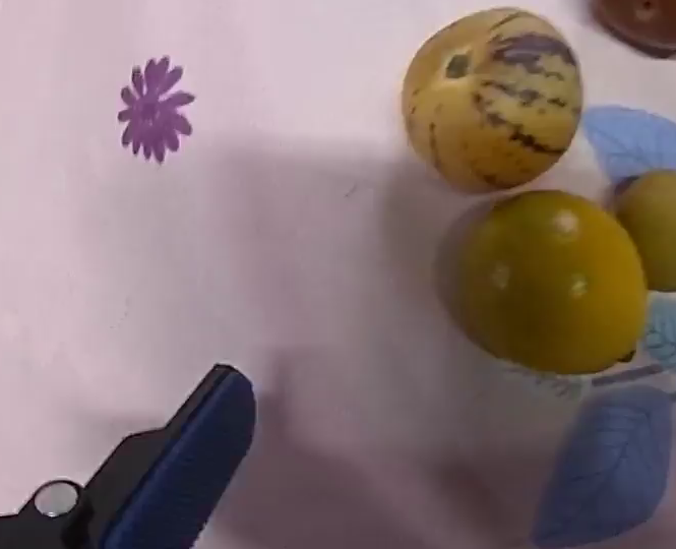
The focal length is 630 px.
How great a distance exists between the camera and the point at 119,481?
0.278ft

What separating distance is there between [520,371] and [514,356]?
21 millimetres

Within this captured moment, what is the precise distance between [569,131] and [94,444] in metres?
0.144

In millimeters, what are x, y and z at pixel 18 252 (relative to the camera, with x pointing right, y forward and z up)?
(-94, 166, 3)

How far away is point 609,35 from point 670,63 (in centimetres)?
1.9

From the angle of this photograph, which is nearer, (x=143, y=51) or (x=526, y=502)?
(x=526, y=502)

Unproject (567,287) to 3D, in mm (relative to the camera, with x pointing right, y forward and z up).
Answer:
(44, 114, -3)

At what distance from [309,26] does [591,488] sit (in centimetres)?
14.1

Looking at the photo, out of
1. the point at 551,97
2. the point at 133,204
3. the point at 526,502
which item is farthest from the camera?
the point at 133,204

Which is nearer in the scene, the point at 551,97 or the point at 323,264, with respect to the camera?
the point at 551,97

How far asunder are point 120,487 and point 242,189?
0.299 ft

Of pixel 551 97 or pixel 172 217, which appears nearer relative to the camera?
pixel 551 97

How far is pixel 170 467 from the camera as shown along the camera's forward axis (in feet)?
0.295

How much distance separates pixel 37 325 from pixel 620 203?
0.157 metres

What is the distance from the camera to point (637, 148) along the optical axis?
5.76 inches

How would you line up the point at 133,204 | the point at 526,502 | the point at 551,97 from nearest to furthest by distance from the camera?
the point at 551,97
the point at 526,502
the point at 133,204

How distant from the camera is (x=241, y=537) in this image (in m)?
0.149

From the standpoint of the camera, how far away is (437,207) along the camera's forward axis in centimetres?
15.2

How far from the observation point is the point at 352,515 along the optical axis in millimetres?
146

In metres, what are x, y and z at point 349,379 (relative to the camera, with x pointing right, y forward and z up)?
(0.002, 0.150, -0.025)

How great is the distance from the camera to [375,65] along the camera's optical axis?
0.158 metres

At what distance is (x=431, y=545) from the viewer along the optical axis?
0.469 ft

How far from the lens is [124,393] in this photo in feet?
0.516
